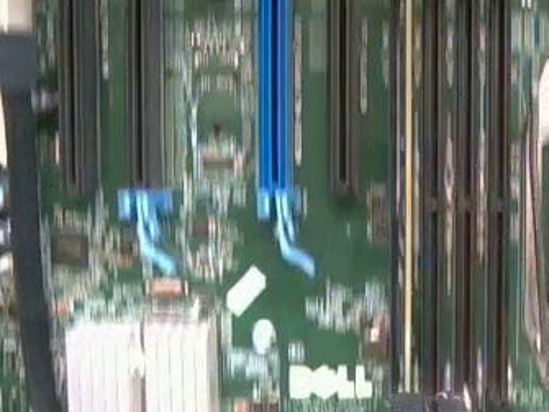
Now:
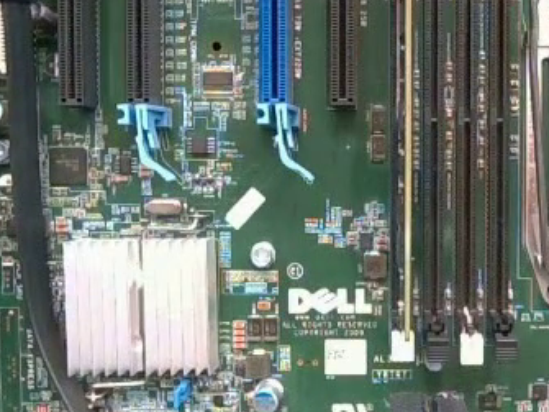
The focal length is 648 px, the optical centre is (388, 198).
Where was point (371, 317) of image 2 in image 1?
[371, 400]
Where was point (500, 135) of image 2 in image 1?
[500, 219]
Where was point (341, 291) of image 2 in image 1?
[342, 368]
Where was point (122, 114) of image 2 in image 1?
[123, 198]
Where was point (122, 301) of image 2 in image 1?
[123, 383]
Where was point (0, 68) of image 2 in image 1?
[1, 155]
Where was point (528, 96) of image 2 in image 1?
[528, 179]
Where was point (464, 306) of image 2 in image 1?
[464, 386]
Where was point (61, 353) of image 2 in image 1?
out of view
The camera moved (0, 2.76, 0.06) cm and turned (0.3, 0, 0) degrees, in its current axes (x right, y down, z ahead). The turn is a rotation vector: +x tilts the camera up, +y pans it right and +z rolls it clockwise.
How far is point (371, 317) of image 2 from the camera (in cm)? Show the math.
Same point in image 1: (371, 400)
Lens distortion: small
Without the rotation = (371, 400) rotated by (-0.3, 0, 0) degrees = (371, 404)
Disparity in y = 404 - 317 = 87 px
Pixels from centre = 404 - 198 = 206 px
Depth = (focal length * move down - pixels from centre * move ahead) / disparity = (648 * 2.76 - 206 * 0.06) / 87 = (1788.48 - 12.36) / 87 = 1776.12 / 87 = 20.4 cm
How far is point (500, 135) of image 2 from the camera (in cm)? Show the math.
Same point in image 1: (500, 219)
Lens distortion: small
Without the rotation = (500, 219) rotated by (-0.3, 0, 0) degrees = (500, 222)
Disparity in y = 222 - 135 = 87 px
Pixels from centre = 222 - 198 = 24 px
Depth = (focal length * move down - pixels from centre * move ahead) / disparity = (648 * 2.76 - 24 * 0.06) / 87 = (1788.48 - 1.44) / 87 = 1787.04 / 87 = 20.5 cm
